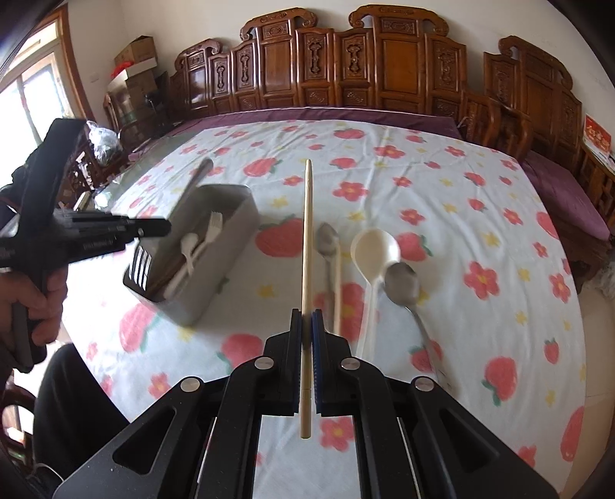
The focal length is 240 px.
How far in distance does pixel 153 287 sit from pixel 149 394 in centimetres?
15.0

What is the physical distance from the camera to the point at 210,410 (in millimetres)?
65

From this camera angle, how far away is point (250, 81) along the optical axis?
1168 millimetres

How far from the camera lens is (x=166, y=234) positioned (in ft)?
0.679

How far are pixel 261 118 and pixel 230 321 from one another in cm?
117.1

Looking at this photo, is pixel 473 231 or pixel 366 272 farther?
pixel 473 231

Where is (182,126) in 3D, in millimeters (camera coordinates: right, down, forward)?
(-919, -983, 1382)

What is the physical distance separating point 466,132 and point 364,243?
0.939 metres

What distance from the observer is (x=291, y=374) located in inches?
3.03

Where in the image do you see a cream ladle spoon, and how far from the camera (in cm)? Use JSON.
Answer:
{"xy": [375, 250], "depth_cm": 26.3}

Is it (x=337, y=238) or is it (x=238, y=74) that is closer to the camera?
(x=337, y=238)

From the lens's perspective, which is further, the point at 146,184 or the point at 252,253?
the point at 146,184

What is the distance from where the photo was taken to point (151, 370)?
215 mm

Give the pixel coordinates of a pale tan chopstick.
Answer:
(306, 246)

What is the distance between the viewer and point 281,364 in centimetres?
8.2

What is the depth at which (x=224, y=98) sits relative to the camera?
4.250ft

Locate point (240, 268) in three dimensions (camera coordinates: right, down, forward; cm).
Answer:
(-8.5, 1.3, 29.8)

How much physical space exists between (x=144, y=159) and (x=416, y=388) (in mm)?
1061

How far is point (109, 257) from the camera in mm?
361
